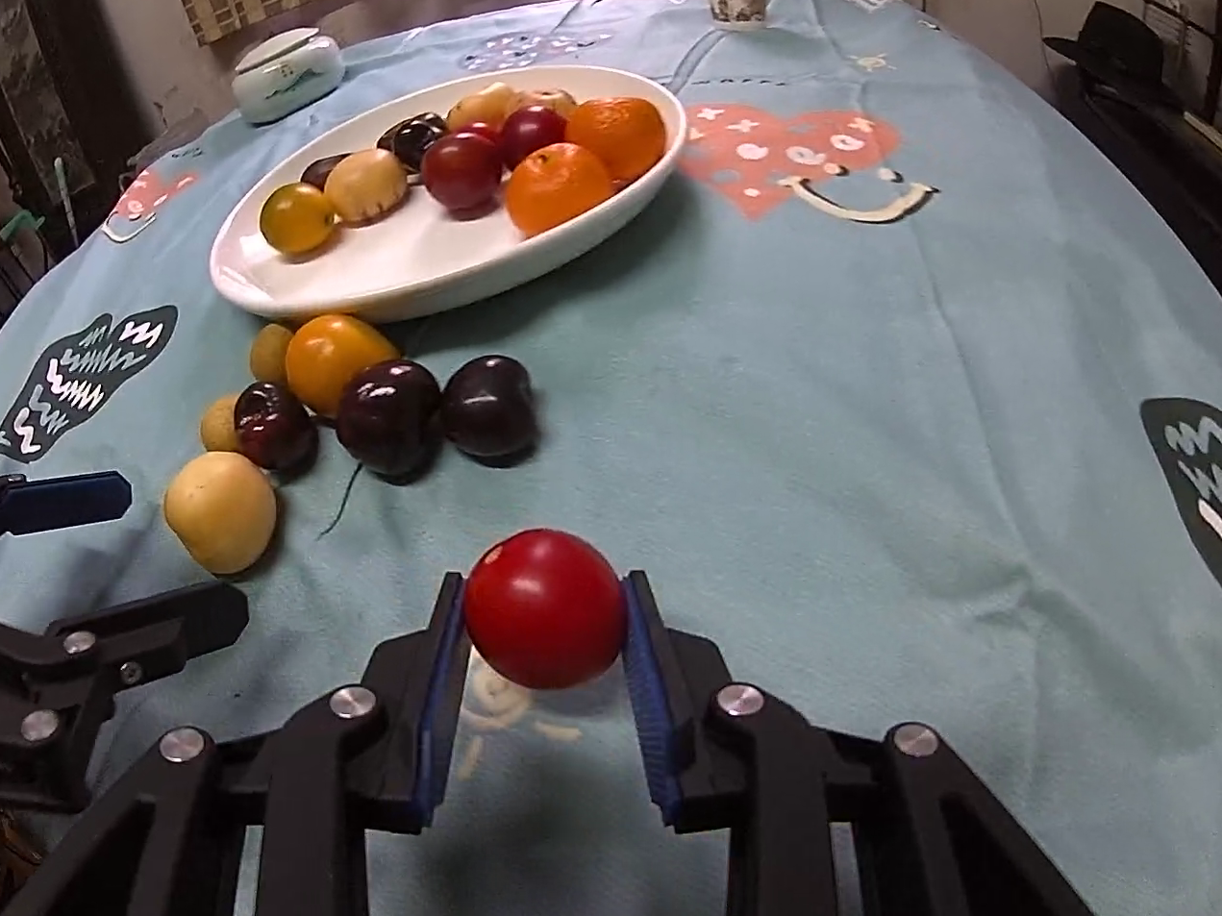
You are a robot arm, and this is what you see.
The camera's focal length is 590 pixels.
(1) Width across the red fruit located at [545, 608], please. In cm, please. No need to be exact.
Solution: about 3 centimetres
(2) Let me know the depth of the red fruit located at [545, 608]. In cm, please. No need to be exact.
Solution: about 10 centimetres
